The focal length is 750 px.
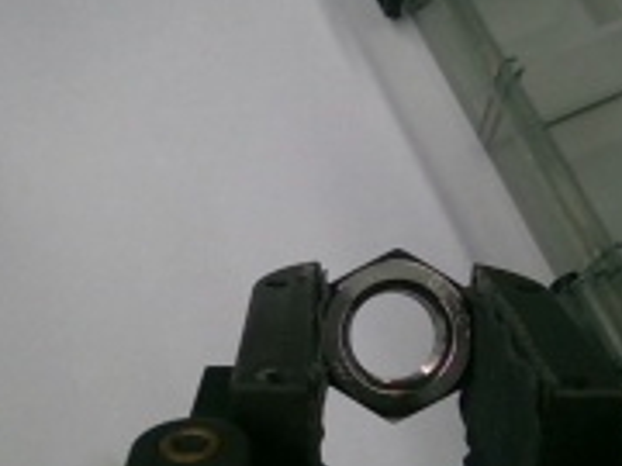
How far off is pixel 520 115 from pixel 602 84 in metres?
0.041

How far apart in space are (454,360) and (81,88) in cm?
16.5

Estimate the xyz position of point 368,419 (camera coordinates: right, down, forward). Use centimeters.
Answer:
(1.4, 4.6, 18.3)

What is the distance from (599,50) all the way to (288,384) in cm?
13.8

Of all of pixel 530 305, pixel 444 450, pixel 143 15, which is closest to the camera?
pixel 530 305

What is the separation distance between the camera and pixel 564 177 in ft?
0.521

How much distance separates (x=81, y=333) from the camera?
0.641 ft

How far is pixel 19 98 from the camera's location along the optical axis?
22.1cm

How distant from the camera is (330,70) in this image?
0.715 ft

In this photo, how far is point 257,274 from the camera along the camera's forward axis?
0.198 m

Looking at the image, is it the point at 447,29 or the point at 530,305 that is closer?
the point at 530,305

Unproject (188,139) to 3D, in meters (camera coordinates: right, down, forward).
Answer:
(-0.034, -0.026, 0.213)

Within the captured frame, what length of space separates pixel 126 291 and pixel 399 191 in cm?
7.7

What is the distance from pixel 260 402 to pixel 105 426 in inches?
4.99

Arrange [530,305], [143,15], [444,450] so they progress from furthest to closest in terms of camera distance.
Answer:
[143,15] → [444,450] → [530,305]

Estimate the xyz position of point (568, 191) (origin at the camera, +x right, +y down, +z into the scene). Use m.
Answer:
(0.055, -0.009, 0.159)

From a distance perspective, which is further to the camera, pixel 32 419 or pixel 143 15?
pixel 143 15

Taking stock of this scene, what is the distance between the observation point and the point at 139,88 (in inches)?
8.63

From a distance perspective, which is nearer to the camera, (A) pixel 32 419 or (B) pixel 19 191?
(A) pixel 32 419

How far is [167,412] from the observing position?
18.7 centimetres

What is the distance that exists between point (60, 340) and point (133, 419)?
0.029 metres

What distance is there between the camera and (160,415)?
7.35 inches

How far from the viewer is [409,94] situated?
21.4 centimetres
